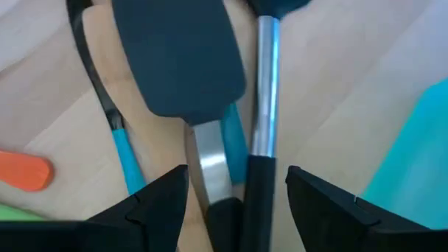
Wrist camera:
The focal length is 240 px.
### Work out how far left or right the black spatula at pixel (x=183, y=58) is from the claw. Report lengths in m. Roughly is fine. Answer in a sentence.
The side offset from the fingertips to the black spatula at pixel (x=183, y=58) works out to 0.03 m left.

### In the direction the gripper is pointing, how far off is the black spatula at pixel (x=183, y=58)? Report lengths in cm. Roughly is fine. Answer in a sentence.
The approach depth from the fingertips to the black spatula at pixel (x=183, y=58) is about 6 cm.

